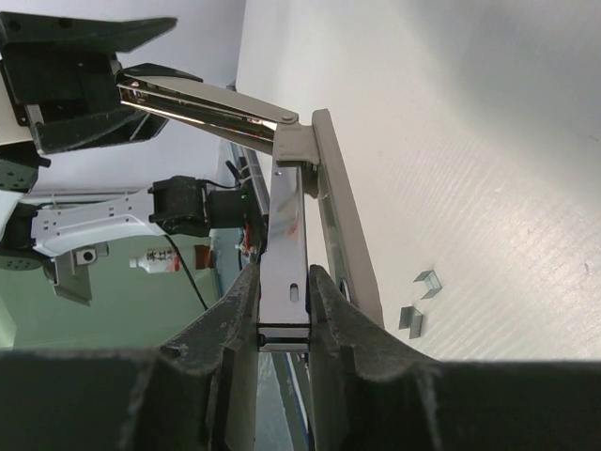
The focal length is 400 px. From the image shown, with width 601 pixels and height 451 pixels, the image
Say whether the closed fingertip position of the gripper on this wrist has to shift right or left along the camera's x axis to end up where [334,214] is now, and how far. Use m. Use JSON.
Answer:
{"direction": "right", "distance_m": 0.019}

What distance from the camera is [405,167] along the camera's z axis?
26.9cm

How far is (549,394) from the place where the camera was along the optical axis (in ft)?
0.105

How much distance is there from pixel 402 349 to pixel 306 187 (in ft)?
0.413

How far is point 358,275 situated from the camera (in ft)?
0.460

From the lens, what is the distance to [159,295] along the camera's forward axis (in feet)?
5.754

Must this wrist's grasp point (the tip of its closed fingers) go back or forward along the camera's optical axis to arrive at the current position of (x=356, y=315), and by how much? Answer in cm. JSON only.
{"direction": "back", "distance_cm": 5.4}

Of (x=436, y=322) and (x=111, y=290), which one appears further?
(x=111, y=290)

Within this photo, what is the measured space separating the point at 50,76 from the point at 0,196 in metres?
0.234

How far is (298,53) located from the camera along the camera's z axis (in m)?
0.445

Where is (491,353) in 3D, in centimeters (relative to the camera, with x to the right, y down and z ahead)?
(9.7, 6.5, 20.6)

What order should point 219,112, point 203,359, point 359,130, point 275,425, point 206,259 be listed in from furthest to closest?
point 206,259
point 275,425
point 359,130
point 219,112
point 203,359

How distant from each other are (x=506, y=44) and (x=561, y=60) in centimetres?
3.1

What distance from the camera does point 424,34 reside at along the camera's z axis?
0.244 meters

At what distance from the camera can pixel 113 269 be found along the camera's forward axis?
45.24 inches

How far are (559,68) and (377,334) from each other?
0.490 feet

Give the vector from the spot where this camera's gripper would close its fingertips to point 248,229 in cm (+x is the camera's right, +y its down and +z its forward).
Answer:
(-7.9, -1.0, 50.0)

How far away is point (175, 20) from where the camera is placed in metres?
0.311

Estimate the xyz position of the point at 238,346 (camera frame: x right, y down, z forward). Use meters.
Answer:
(-0.012, 0.023, 0.076)

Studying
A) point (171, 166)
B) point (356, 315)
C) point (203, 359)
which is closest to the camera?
point (203, 359)

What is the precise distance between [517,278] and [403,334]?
0.341 feet

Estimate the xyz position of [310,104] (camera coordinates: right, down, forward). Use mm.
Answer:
(10, -126, 421)

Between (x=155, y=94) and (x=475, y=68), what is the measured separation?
7.65 inches

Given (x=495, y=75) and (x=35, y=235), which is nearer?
(x=495, y=75)

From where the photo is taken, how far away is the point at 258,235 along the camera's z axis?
617 mm

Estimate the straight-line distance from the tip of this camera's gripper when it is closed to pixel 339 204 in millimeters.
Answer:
37

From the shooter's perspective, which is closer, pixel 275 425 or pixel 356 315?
pixel 356 315
